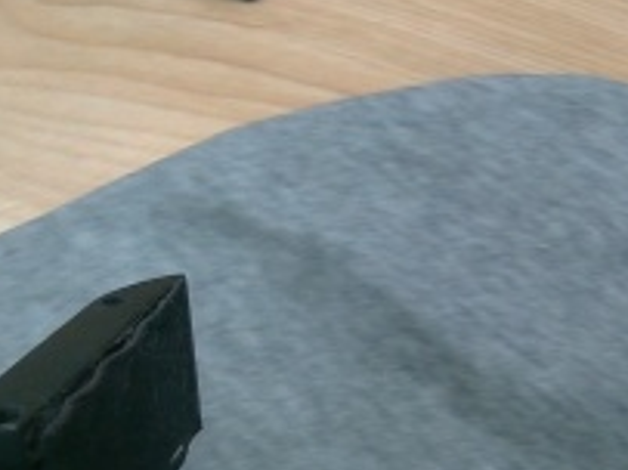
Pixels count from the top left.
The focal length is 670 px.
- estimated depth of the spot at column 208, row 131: 16.4 cm
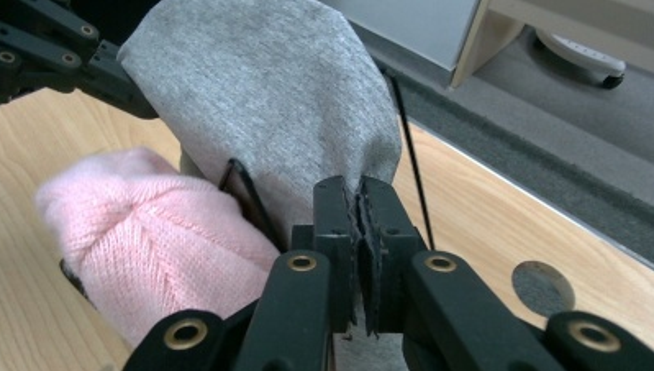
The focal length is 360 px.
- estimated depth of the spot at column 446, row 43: 132.4 cm
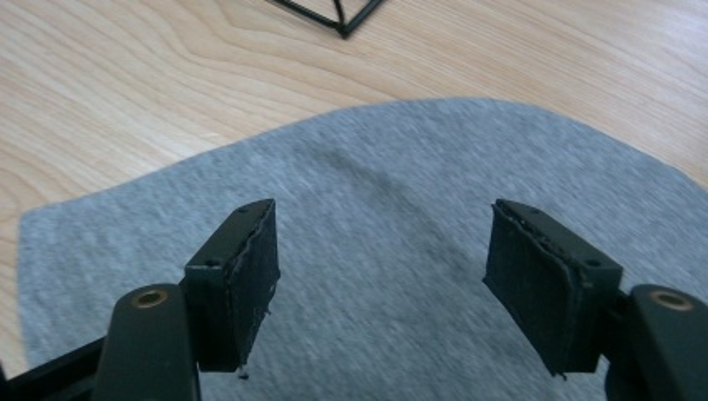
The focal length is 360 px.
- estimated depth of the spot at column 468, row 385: 10.8 cm
